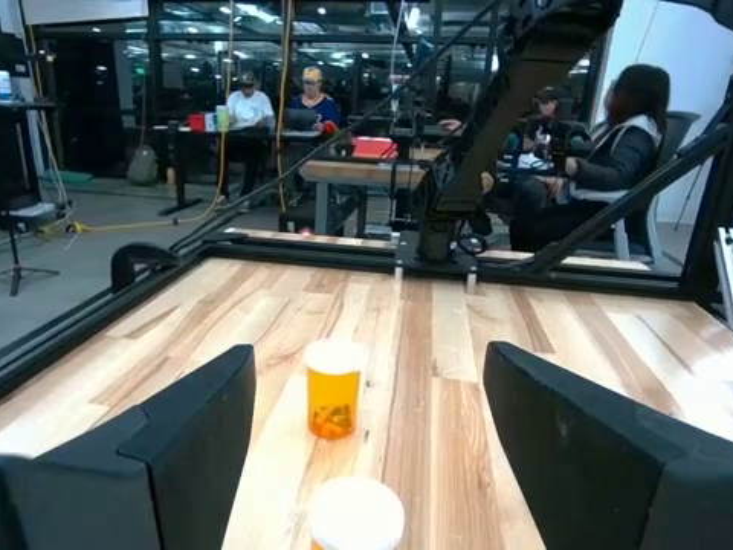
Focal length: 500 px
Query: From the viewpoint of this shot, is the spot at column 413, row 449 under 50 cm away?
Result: yes
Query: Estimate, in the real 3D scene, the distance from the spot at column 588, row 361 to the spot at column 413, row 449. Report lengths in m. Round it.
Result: 0.26 m
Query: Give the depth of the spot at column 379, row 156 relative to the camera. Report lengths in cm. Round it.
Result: 167 cm
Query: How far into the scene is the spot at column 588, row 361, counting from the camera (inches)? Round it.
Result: 21 in
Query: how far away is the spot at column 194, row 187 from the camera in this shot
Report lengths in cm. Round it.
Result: 412 cm
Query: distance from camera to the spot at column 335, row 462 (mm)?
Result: 360 mm
